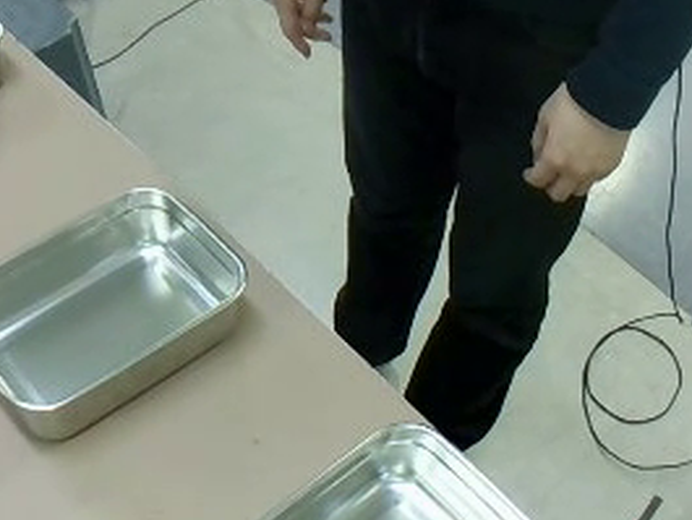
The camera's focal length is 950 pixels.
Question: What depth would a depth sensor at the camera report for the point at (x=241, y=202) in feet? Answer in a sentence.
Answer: The distance between the lens and the point at (x=241, y=202) is 7 feet.

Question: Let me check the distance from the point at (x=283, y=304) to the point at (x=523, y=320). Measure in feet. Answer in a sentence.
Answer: The 3D distance between the point at (x=283, y=304) and the point at (x=523, y=320) comes to 2 feet.

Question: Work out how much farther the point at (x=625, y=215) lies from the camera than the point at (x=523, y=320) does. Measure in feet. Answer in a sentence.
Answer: In this image, the point at (x=625, y=215) is behind the point at (x=523, y=320) by roughly 3 feet.

